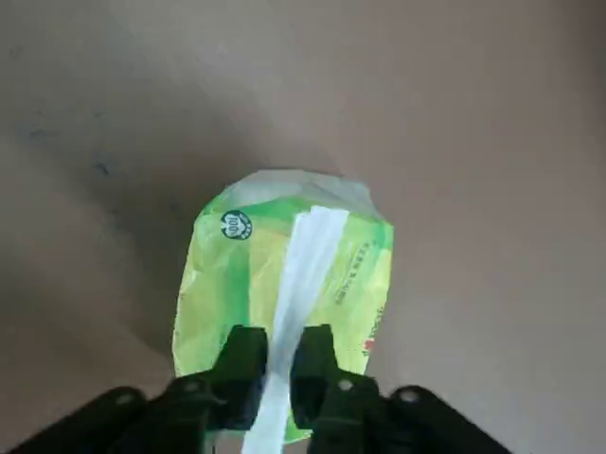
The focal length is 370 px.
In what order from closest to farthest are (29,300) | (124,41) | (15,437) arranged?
1. (124,41)
2. (29,300)
3. (15,437)

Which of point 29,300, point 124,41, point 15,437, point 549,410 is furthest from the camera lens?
point 549,410

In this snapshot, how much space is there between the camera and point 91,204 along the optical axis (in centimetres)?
19.4

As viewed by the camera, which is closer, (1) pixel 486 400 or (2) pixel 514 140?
(2) pixel 514 140

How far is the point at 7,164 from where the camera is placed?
181 millimetres

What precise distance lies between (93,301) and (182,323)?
0.196ft

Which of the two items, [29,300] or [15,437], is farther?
[15,437]

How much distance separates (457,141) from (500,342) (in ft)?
0.542

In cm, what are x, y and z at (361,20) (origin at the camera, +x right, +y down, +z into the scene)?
(3.0, -11.4, 19.6)

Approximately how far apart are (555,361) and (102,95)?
1.242 feet

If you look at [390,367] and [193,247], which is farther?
[390,367]

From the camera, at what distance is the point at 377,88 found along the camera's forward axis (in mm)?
209

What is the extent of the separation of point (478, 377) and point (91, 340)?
281mm

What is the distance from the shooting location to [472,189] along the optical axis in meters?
0.241

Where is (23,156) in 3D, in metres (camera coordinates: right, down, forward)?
(-0.141, -0.037, 0.181)

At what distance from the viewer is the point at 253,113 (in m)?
0.199

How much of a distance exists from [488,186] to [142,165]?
214 millimetres

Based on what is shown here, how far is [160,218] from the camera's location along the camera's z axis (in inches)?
8.03

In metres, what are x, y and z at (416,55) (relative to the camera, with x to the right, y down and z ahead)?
(0.063, -0.101, 0.208)

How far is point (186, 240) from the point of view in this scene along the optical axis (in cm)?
21.0

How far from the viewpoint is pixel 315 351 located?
0.404ft

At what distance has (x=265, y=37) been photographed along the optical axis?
18.9cm

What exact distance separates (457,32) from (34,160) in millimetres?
239
